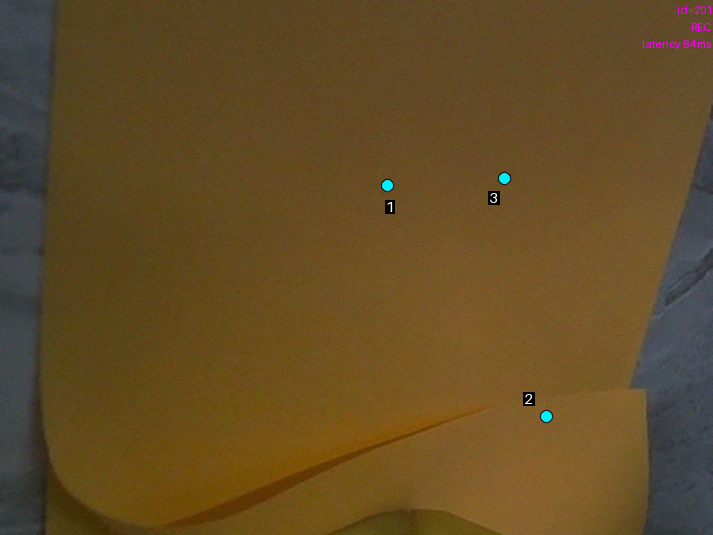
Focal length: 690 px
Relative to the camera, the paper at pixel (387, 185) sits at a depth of 7.4 centimeters.
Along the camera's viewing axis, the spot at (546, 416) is 10.8 centimeters out.
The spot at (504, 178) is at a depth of 8.7 centimeters.
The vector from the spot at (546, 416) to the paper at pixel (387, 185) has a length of 5.4 centimeters.
